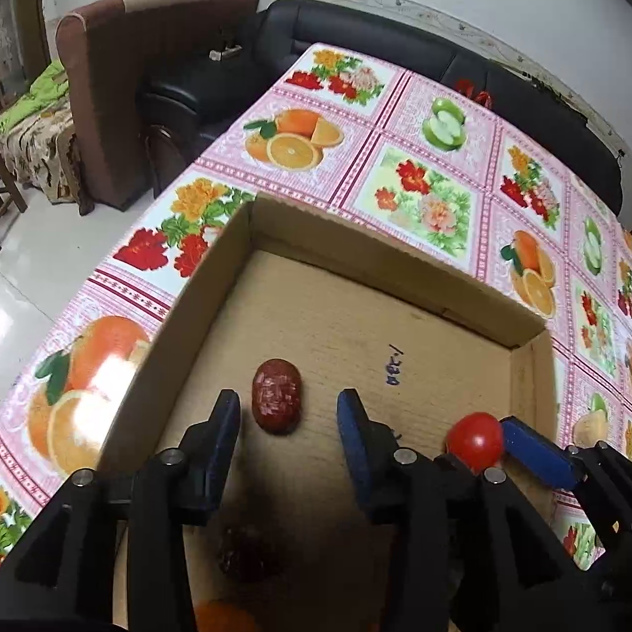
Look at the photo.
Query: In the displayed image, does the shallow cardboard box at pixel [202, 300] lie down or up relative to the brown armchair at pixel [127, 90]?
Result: down
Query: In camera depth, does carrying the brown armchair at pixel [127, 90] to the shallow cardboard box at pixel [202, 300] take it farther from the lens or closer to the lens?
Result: closer
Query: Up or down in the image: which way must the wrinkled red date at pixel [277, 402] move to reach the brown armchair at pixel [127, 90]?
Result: up
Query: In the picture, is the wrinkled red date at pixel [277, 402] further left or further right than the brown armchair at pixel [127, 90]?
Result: right
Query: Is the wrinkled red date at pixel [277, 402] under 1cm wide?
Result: no
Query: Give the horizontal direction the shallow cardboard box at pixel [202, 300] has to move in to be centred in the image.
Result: right
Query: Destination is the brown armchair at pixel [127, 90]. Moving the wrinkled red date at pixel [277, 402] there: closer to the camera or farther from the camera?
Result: farther
